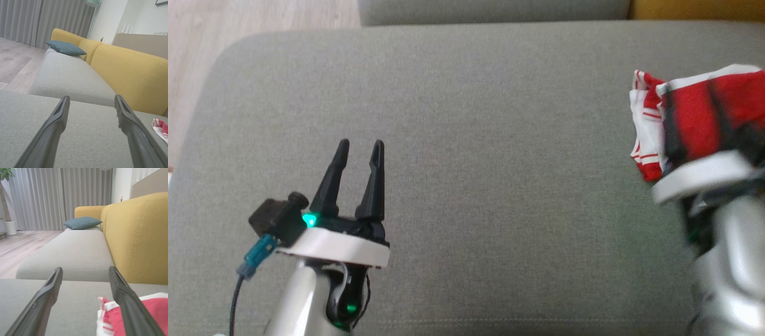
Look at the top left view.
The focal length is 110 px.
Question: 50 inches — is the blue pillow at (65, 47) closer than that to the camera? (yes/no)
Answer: no

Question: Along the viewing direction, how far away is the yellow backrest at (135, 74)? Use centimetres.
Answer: ~74.9 centimetres

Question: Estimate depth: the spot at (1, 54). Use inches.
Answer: ~74.6 inches

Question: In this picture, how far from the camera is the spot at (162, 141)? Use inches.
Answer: ~14.2 inches

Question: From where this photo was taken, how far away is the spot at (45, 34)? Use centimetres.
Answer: ~340.1 centimetres

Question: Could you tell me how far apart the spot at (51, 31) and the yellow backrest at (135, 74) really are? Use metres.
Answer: ~3.287 metres

